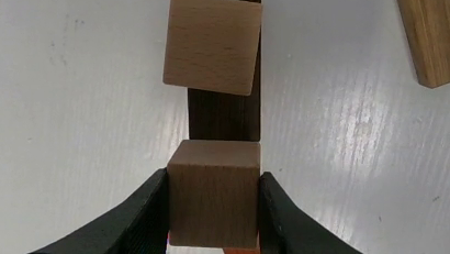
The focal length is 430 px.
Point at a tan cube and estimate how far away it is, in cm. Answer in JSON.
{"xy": [213, 210], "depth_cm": 14.2}
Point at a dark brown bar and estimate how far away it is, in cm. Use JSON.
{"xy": [224, 112], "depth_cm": 17.7}
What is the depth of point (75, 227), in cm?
25.7
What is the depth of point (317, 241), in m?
0.086
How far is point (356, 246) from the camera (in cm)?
25.3
